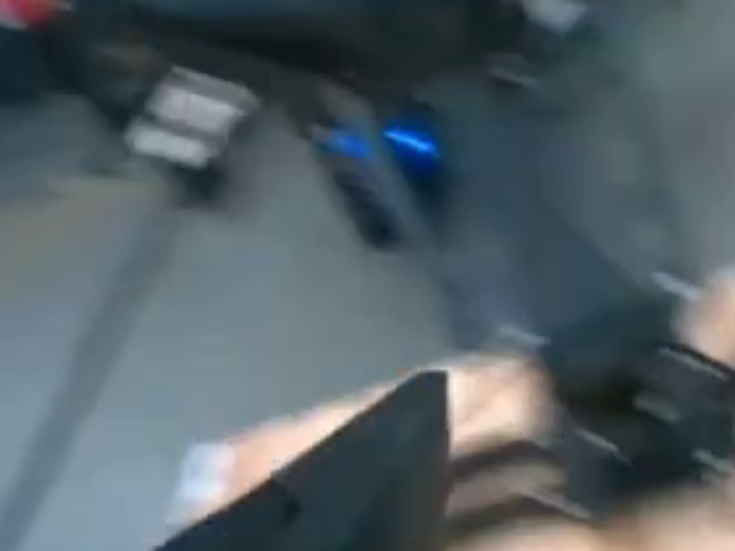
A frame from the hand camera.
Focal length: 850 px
Operator: Let me check the distance from pixel column 368, row 51 to pixel column 232, row 337.
(1) 793 cm
(2) 438 cm
(3) 1435 cm
(4) 242 cm
Robot: (4) 242 cm
Operator: What's the distance from my viewpoint to pixel column 339, row 266?
(1) 127 cm
(2) 269 cm
(3) 569 cm
(4) 1206 cm
Robot: (2) 269 cm
Operator: Of pixel column 368, row 51 and pixel column 232, row 337, which has the smaller depth?
(1) pixel column 368, row 51
(2) pixel column 232, row 337
Robot: (1) pixel column 368, row 51
Operator: which of pixel column 156, row 318 and pixel column 702, row 360 does the camera see from farther away
(1) pixel column 702, row 360
(2) pixel column 156, row 318
Robot: (2) pixel column 156, row 318
Operator: How far away does pixel column 733, row 229 sit from the point where this was shot?
(1) 80 cm
(2) 195 cm
(3) 51 cm
(4) 125 cm
Robot: (2) 195 cm
Operator: distance from camera to pixel column 431, row 263?
(1) 208 cm
(2) 113 cm
Robot: (1) 208 cm
Operator: Measure the straight-line distance from pixel column 156, row 318 to pixel column 733, row 229.
(1) 47 cm
(2) 94 cm
(3) 23 cm
(4) 189 cm
Robot: (4) 189 cm
